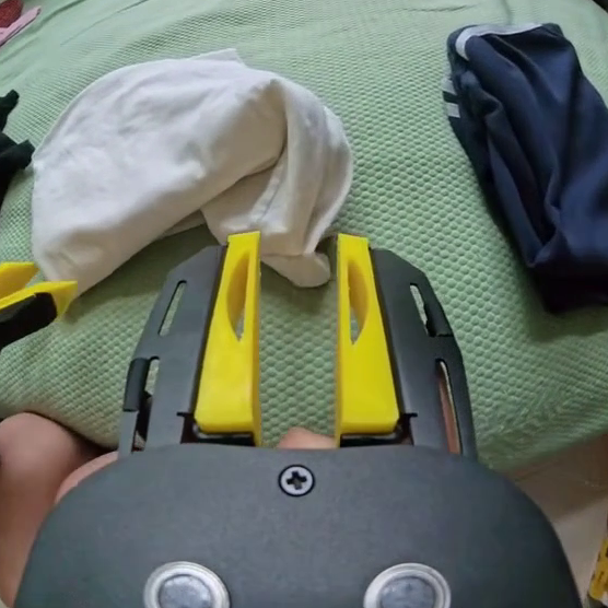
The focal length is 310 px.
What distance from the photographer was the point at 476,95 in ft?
0.58

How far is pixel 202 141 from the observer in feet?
0.58

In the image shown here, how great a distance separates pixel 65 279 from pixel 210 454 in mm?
249

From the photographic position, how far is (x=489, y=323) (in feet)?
0.65

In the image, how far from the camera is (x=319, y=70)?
9.98 inches

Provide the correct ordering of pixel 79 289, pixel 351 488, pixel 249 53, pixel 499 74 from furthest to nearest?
pixel 249 53
pixel 79 289
pixel 499 74
pixel 351 488

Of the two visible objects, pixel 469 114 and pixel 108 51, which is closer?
pixel 469 114

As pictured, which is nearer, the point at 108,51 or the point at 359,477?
the point at 359,477

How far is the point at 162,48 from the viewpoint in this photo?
294 mm

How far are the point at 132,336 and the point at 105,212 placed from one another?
0.10 meters

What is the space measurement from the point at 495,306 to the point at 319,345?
13.2 cm

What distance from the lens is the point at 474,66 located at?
0.18m

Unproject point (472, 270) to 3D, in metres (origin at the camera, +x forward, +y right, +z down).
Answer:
(0.205, 0.126, -0.021)

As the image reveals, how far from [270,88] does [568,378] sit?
317 millimetres

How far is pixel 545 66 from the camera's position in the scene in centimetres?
18.2

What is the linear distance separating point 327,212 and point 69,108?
315mm

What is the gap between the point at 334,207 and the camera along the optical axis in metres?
0.19

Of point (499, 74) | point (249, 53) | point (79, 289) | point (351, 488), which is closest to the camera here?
point (351, 488)

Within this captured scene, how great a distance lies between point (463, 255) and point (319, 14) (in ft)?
1.19

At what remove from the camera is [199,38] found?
0.29 metres

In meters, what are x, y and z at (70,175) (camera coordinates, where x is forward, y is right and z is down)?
(0.216, -0.219, -0.109)

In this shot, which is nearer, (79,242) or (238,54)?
(79,242)

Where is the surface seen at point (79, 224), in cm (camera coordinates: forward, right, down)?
(20.3, -18.4, -5.7)
